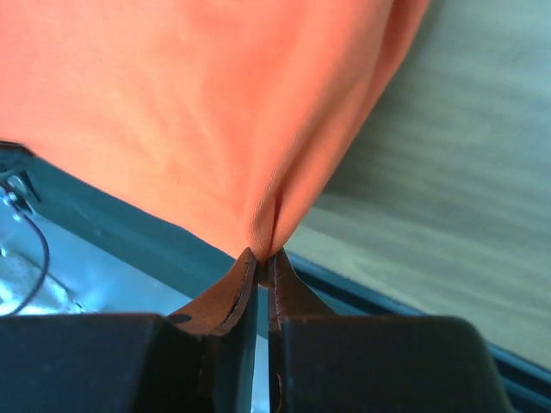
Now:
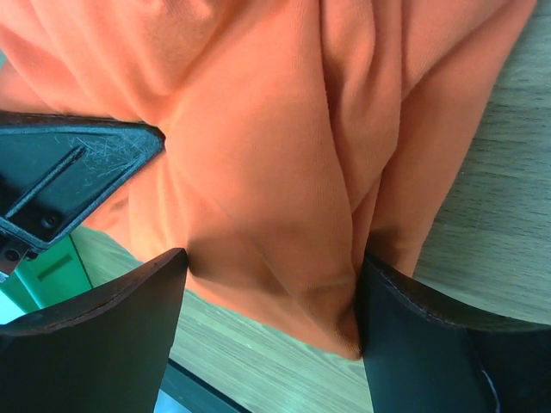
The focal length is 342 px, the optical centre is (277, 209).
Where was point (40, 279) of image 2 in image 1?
out of view
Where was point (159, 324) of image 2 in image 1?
on the gripper
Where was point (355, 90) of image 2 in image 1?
moved
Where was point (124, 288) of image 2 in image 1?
on the gripper
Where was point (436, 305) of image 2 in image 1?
on the gripper
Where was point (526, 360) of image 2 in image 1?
on the gripper
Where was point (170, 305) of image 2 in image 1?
on the gripper
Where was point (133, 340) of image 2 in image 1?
on the gripper
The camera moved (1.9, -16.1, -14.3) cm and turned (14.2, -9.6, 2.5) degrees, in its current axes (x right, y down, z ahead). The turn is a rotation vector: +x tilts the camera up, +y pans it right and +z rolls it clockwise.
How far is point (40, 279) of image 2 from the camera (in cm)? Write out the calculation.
Same point in image 1: out of view, so can't triangulate
Depth: about 35.3 cm
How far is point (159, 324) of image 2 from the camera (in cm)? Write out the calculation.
Same point in image 1: it moves with the camera, so can't triangulate
Depth: about 11.4 cm
